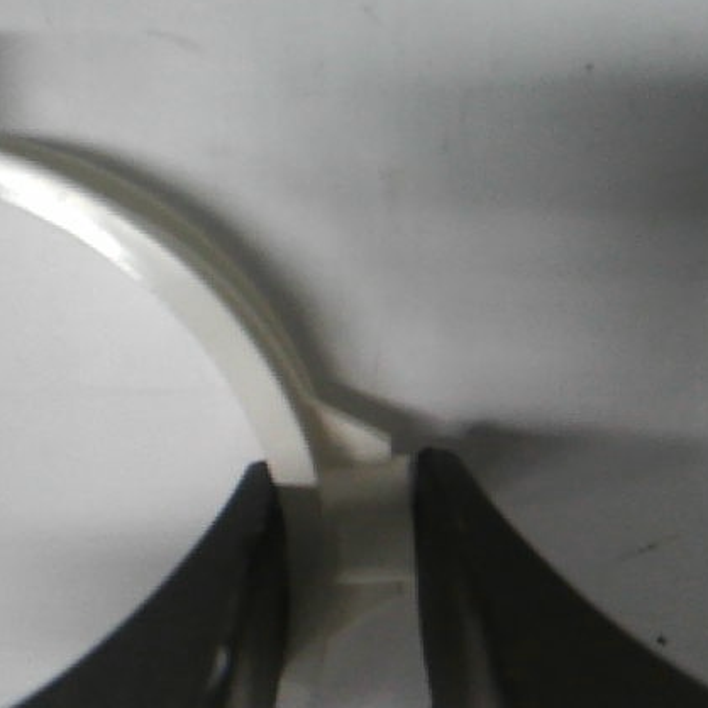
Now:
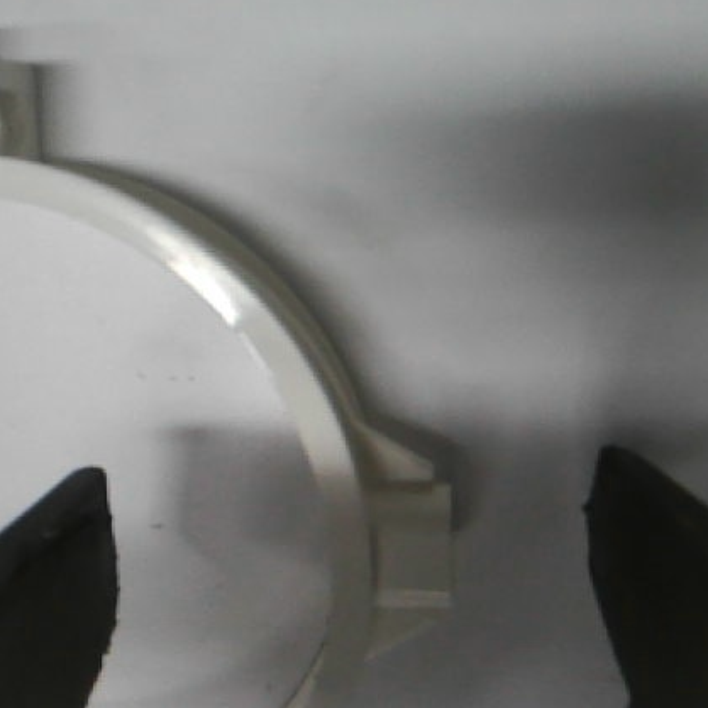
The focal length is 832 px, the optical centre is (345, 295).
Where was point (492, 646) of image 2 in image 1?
out of view
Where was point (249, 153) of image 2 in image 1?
out of view
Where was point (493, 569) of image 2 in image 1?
out of view
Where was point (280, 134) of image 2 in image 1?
out of view
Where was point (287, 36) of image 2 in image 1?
out of view
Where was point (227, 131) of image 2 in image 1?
out of view
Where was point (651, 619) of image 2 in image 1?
on the gripper
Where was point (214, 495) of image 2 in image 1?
out of view
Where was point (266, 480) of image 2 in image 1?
out of view
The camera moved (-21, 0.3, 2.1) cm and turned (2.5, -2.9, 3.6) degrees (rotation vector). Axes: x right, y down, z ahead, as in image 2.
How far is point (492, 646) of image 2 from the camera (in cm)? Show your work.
Same point in image 1: out of view, so can't triangulate
Depth by eye ~ 13.9 cm
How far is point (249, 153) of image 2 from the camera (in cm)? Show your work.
Same point in image 1: out of view, so can't triangulate
Depth by eye ~ 13.5 cm
